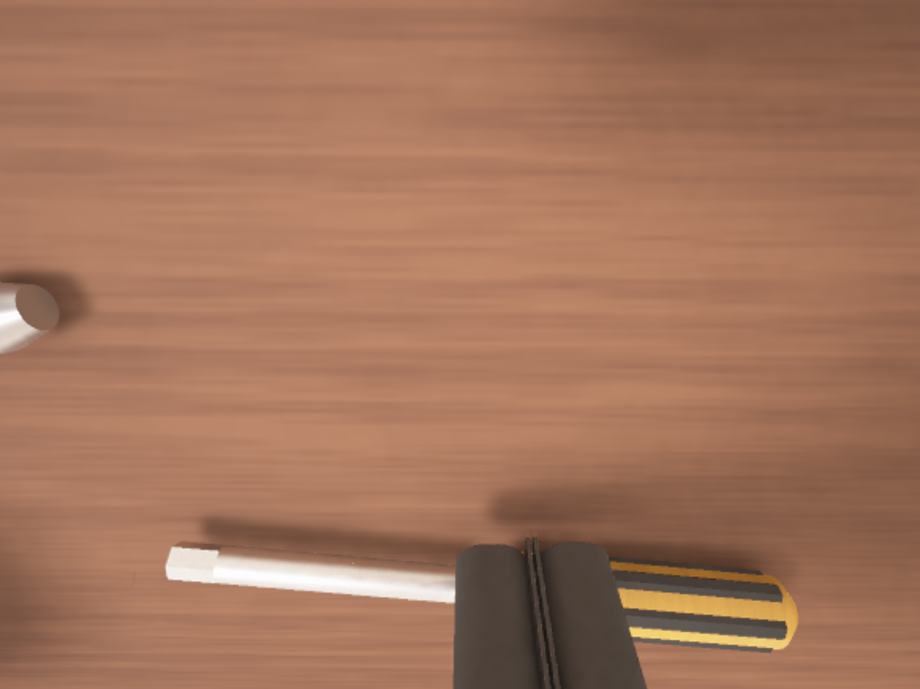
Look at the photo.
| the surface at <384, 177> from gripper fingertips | 7.5 cm |
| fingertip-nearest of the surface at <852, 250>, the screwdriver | The screwdriver |
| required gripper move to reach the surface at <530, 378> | Left: 0.1 cm, up: 3.3 cm, forward: 1.2 cm |
